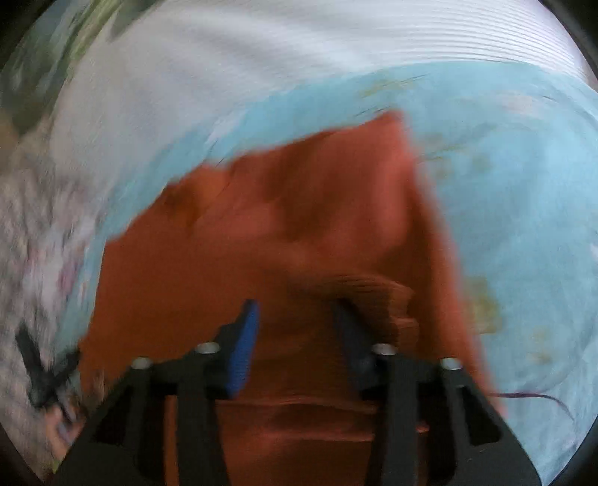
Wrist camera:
Find the garment and give the pixel.
(x=284, y=209)
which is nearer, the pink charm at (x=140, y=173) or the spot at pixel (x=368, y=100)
I can't see the pink charm here.
